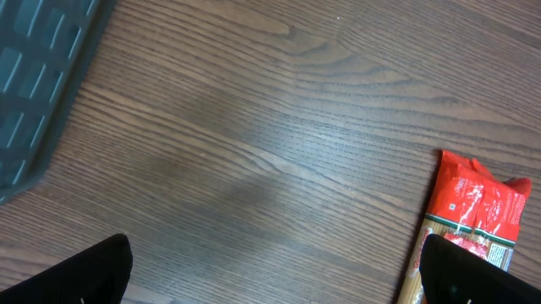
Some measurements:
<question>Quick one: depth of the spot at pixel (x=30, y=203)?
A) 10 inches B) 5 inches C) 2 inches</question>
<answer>A)</answer>
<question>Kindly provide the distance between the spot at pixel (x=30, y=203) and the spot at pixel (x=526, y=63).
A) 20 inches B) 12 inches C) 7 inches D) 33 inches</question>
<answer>A)</answer>
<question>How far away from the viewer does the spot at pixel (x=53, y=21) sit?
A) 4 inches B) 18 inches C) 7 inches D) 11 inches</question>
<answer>C)</answer>
